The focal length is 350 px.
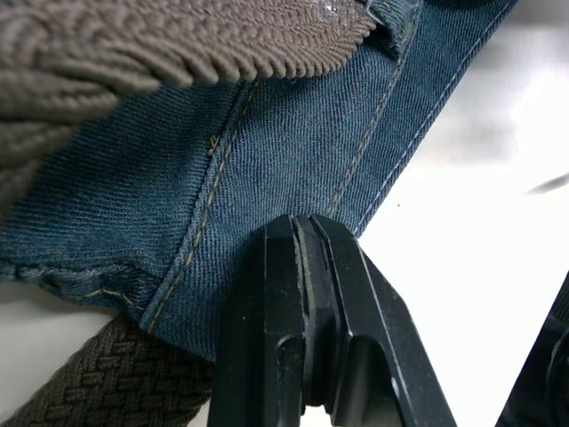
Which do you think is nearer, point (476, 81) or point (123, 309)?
point (123, 309)

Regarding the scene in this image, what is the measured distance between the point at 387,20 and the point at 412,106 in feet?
0.089

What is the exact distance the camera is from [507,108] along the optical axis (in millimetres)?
146

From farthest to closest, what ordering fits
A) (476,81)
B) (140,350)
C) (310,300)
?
(476,81)
(140,350)
(310,300)

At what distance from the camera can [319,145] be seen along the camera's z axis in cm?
10.4

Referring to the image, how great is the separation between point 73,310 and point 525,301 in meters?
0.176

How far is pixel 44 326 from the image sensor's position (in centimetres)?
8.1

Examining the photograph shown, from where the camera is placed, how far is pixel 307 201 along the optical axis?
0.102 metres

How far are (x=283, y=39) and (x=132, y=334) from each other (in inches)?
3.02

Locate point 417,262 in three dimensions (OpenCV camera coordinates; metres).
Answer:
(0.048, 0.018, 0.125)

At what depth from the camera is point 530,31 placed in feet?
0.495

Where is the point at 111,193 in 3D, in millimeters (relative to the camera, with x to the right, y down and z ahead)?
(-37, -4, 75)

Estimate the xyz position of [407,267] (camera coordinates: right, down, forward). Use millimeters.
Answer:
(44, 19, 123)

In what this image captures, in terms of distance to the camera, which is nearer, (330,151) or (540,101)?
(330,151)

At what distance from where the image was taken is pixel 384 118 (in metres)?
0.110

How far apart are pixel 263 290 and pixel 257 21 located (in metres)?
0.052

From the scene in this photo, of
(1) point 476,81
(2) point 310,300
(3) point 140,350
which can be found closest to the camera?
(2) point 310,300

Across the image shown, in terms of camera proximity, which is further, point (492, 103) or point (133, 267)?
point (492, 103)

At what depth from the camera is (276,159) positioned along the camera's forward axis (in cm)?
9.8

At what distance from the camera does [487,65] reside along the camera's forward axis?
14.1 centimetres

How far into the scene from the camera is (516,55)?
0.148m

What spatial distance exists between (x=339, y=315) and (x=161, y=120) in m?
0.056
